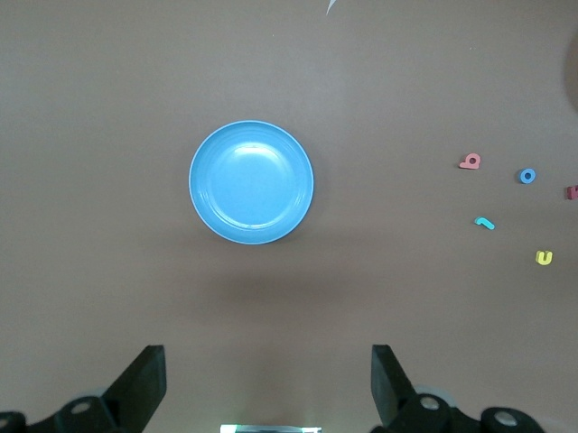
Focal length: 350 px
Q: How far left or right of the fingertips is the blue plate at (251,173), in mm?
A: 56 millimeters to the left.
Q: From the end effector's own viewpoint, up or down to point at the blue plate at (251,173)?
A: Up.
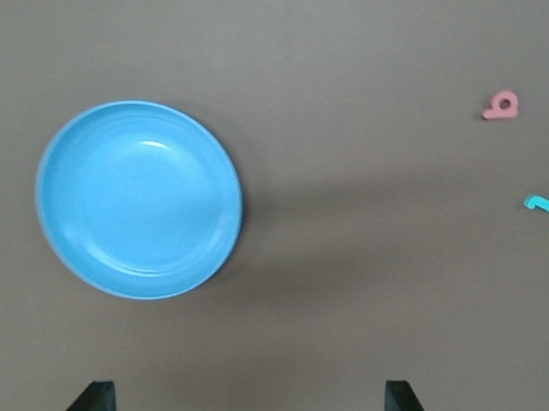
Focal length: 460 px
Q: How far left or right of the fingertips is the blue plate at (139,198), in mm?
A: 132 millimeters to the left.
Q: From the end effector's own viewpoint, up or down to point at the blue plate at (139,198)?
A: Up.
